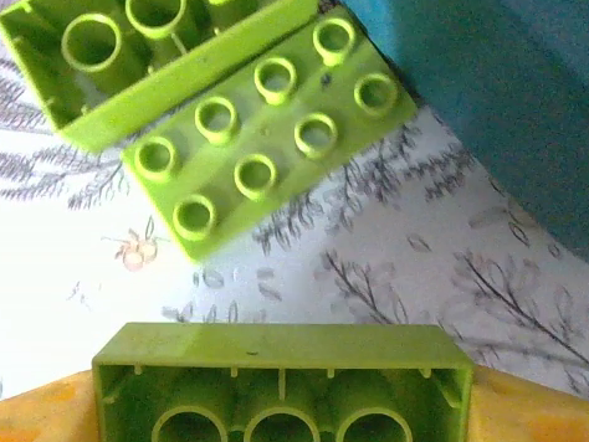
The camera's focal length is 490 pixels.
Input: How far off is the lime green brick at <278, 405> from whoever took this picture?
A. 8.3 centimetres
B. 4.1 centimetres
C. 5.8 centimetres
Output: A.
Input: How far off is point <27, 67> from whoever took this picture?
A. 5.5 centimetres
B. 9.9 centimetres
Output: B.
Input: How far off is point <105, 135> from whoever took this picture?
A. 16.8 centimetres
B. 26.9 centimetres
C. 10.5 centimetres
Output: C.
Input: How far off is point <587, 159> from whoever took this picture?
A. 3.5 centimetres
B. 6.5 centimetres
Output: B.
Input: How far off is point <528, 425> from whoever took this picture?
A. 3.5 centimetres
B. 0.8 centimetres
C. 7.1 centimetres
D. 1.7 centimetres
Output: C.
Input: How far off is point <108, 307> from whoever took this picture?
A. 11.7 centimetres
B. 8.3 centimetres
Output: A.
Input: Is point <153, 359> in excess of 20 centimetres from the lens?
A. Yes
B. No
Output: B.
